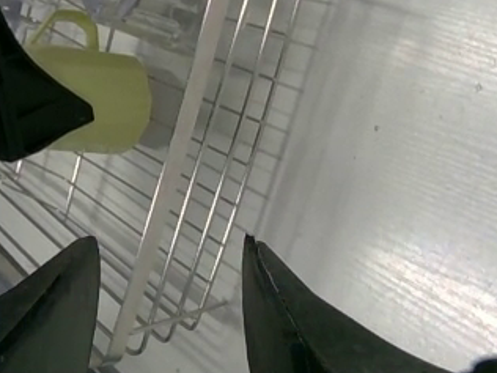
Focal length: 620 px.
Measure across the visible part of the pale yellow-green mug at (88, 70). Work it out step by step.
True size ~ 12.6 cm
Opposite edges: (73, 9), (109, 153)
Apparent size = sqrt((109 - 73)**2 + (153 - 9)**2) = 148 px
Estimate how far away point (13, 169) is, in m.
0.715
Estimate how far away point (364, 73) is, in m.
0.382
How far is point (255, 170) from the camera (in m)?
0.445
